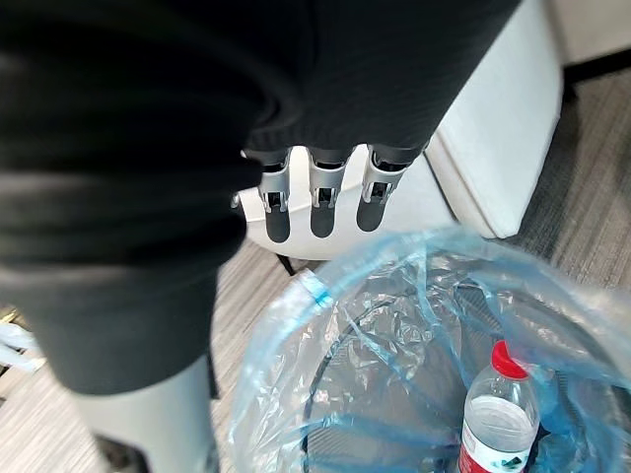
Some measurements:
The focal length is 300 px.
Operator: How far off is point (x=428, y=111) from point (x=318, y=33) in mm? A rough figure will do. Leave out the unit.
Robot: 32
Operator: Point (x=315, y=226) nearer to the lens than point (x=295, y=114)?
Robot: nope
Operator: So how much further back is point (x=601, y=178) than point (x=428, y=111), then in mm? A rough figure will do. Leave out the unit.
Robot: 426
Operator: does point (x=439, y=163) sit further than 100 millimetres away from the lens
Robot: yep
Operator: Tell me the distance between the camera and point (x=571, y=156). Measure in mm. A rough figure will do. Leave out the unit.
Robot: 553
Operator: In this picture, how far from the camera is point (x=318, y=33) in mm? A rough figure will do. Leave out the unit.
Robot: 43
